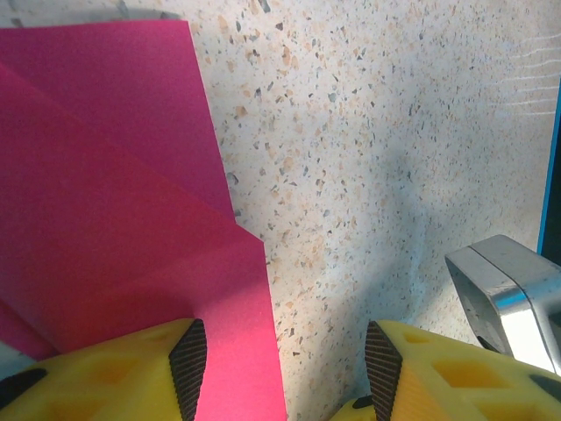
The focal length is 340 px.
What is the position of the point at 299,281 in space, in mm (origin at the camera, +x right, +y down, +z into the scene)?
(7, 27, 126)

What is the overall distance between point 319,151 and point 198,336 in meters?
0.07

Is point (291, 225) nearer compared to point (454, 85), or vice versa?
point (291, 225)

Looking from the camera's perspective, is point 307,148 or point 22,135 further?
point 307,148

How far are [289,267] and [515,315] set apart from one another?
69 millimetres

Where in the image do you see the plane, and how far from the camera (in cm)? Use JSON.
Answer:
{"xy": [114, 220], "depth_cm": 7.5}

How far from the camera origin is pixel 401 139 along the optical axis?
16.6 centimetres

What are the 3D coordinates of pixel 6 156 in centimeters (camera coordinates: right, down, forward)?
(-4.9, -1.0, 6.1)

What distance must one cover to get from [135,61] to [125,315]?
0.189 feet

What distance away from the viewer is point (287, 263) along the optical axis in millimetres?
120

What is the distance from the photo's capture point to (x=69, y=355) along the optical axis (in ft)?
0.23

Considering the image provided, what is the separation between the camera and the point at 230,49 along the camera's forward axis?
94 millimetres

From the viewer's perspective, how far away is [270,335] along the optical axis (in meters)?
0.12

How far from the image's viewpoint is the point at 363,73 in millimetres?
138

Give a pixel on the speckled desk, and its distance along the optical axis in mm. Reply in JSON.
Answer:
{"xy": [369, 174], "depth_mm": 150}

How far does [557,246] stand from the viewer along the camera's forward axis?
50.5cm

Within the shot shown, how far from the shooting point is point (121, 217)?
0.08m

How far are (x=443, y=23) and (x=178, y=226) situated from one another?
0.18m

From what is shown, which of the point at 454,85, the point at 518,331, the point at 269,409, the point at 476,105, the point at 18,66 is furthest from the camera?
the point at 476,105
